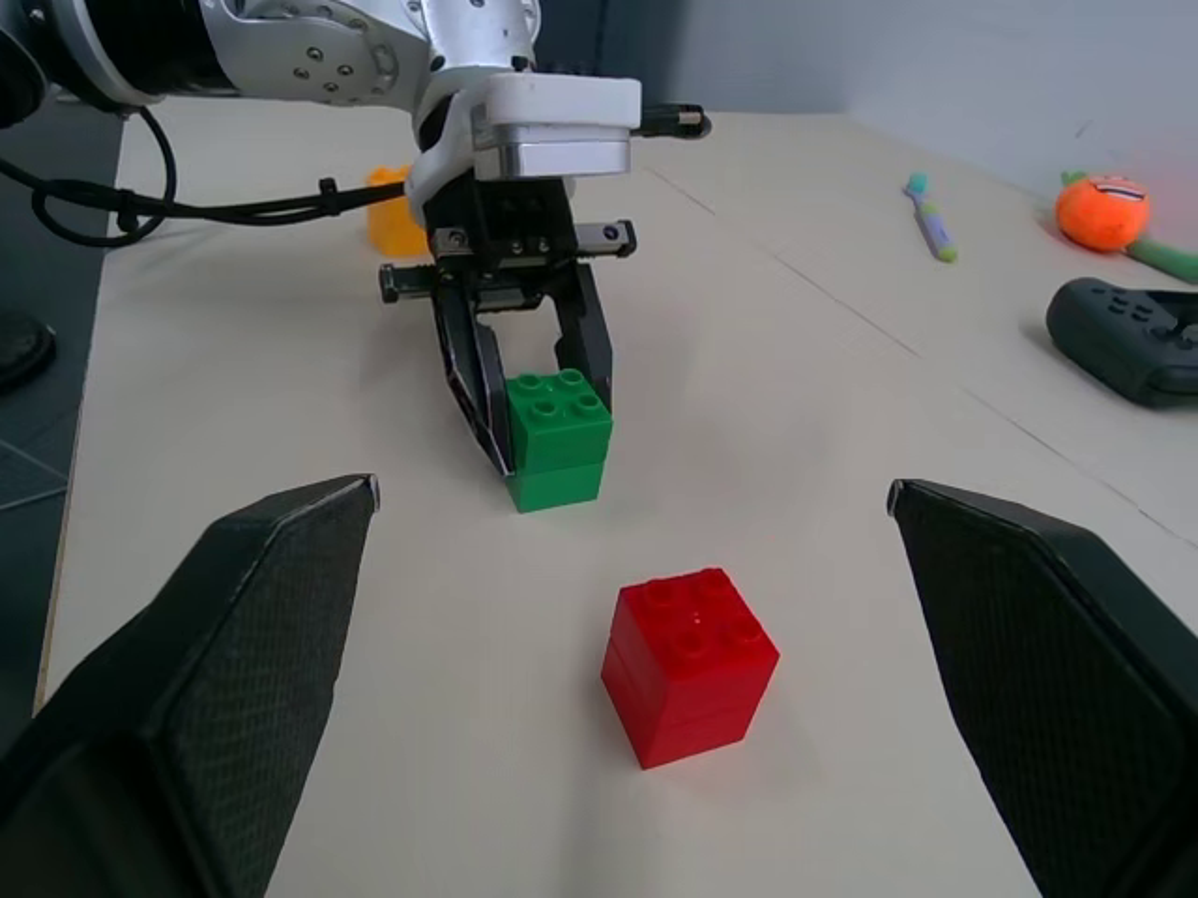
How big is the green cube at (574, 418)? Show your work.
Actual size ~ 3.4 cm
Opposite edges: (511, 425), (609, 415)
Size in pixels = sqrt((609 - 511)**2 + (425 - 415)**2) = 99 px
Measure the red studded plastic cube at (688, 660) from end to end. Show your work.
Actual size ~ 4.8 cm
Opposite edges: (664, 579), (714, 746)
Size in pixels = sqrt((714 - 664)**2 + (746 - 579)**2) = 174 px
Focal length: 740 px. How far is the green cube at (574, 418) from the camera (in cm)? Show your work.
Depth = focal length * actual size / size in pixels = 740 * 3.4 / 99 = 25.4 cm
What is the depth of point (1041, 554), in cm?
7.0
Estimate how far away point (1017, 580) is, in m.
0.072
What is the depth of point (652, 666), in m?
0.179
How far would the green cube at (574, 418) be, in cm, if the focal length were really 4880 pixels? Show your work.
Depth = focal length * actual size / size in pixels = 4880 * 3.4 / 99 = 167.6 cm
